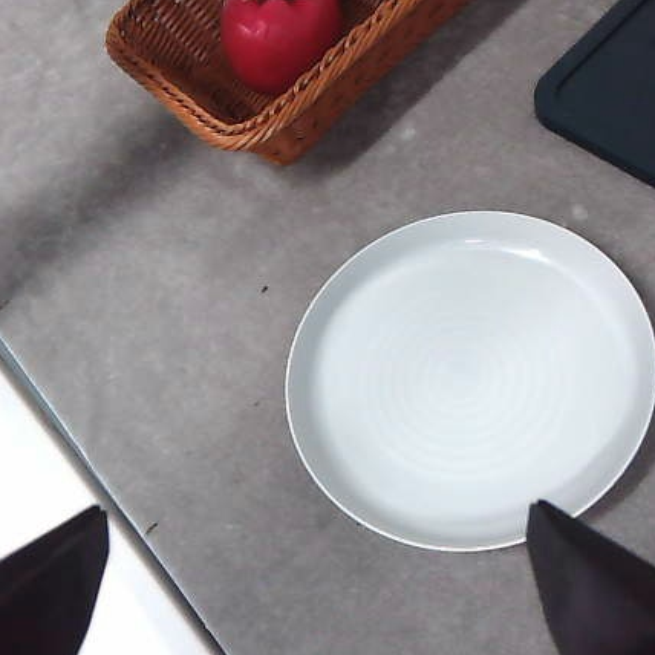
quick one: in the image, would the plate located at (470, 372) go down or up to get to the tomato located at (273, 32)? Answer in JSON.
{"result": "up"}

Is the end effector's horizontal position to the left of the tomato located at (273, 32)? Answer in JSON.
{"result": false}

Which horizontal direction in the frame should the gripper slide to line up with the plate located at (470, 372)? Answer in JSON.
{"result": "right"}

